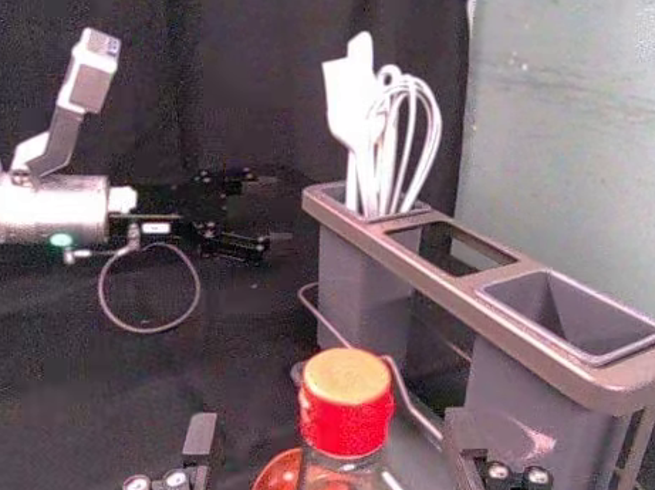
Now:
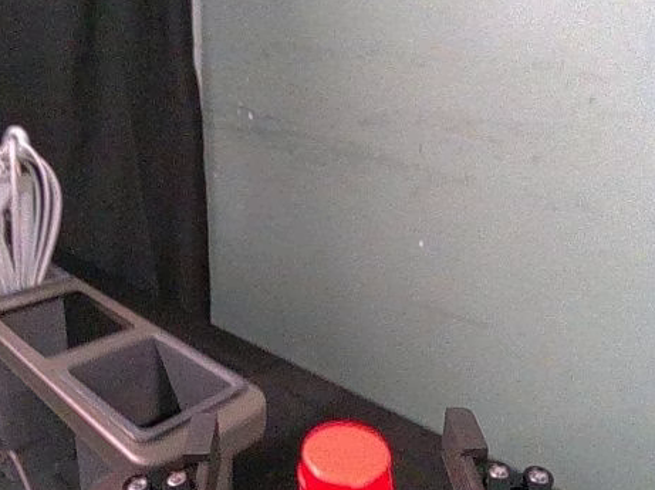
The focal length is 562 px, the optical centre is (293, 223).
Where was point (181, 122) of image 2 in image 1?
[446, 71]
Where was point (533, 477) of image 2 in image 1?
on the gripper
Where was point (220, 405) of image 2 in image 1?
[652, 346]
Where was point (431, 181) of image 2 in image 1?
out of view
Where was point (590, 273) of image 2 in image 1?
out of view
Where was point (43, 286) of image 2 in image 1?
[414, 214]
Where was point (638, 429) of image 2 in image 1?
out of view
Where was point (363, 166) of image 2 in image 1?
out of view
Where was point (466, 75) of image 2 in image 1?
out of view
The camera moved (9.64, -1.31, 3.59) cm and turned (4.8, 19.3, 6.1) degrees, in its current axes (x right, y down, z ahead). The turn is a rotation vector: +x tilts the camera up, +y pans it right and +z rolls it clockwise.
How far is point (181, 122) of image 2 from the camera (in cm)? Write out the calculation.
In image 1: (446, 71)
Lens distortion: small
Corrected for the turn = (446, 71) rotated by (-4.8, -19.3, -6.1) degrees = (239, 120)
Disparity in x = 239 − 181 = 58 px
Pixels from centre = 239 − 293 = -54 px
Depth = (focal length × move right − pixels from centre × move ahead) / disparity = (562 × 9.64 − (-54) × 3.59) / 58 = (5417.68 − (-193.86)) / 58 = 5611.54 / 58 = 96.8 cm
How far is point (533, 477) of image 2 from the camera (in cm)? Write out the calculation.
In image 1: it moves with the camera, so can't triangulate
Estimated depth ≈ 12.7 cm
